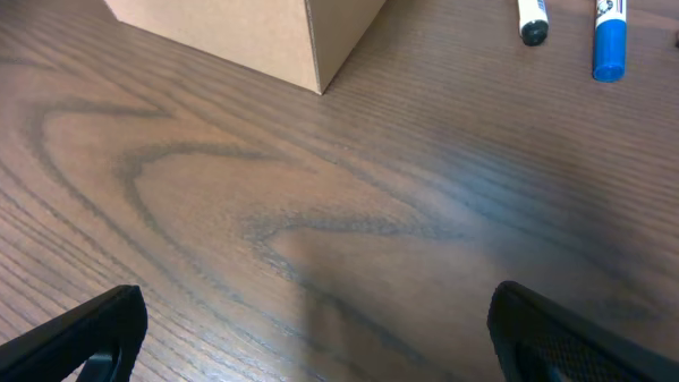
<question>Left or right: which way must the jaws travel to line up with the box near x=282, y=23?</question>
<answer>left</answer>
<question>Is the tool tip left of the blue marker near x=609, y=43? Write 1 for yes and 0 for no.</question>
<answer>1</answer>
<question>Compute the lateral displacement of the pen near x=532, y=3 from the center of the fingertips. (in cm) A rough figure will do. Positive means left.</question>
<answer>-14</answer>
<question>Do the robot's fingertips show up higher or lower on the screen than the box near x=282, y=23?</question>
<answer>lower</answer>
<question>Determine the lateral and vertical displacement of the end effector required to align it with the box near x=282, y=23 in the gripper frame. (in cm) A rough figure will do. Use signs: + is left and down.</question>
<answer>(2, -6)</answer>
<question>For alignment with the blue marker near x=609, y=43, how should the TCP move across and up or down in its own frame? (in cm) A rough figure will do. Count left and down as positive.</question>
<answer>(-18, -5)</answer>
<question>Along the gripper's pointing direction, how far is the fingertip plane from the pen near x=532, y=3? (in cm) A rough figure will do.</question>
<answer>19</answer>
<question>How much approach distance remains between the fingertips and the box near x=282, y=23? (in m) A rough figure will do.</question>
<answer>0.14</answer>
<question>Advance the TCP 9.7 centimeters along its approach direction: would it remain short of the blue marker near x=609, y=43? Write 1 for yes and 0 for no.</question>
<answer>1</answer>
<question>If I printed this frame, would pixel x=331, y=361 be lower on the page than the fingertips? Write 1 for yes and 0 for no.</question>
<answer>1</answer>
